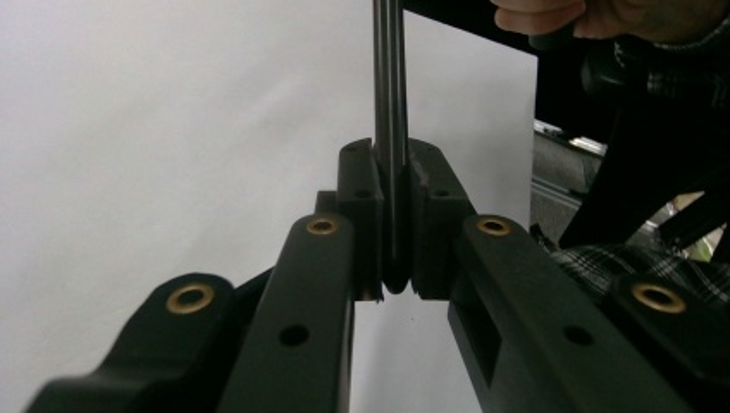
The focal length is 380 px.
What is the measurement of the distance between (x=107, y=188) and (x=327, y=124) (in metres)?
0.156

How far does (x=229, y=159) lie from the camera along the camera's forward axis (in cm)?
25.1

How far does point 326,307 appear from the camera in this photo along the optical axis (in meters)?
0.061

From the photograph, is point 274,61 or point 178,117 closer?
point 178,117

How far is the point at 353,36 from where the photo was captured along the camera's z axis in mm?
412

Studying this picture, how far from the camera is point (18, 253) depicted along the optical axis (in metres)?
0.180

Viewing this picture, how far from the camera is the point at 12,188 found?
0.663 feet

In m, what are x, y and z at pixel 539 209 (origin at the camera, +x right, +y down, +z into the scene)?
(0.566, 0.007, 1.209)

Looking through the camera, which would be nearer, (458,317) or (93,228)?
(458,317)

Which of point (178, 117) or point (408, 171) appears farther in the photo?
point (178, 117)

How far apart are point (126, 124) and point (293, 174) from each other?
11.8 cm

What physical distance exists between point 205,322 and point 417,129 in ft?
0.939

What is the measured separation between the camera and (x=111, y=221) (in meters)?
0.202

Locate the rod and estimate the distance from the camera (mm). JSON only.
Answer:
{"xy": [391, 129], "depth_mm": 114}

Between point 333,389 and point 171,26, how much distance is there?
15.37 inches

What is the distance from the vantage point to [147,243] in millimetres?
198

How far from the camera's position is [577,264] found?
0.954 ft

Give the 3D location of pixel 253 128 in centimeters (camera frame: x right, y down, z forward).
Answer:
(-8.2, -5.8, 27.6)
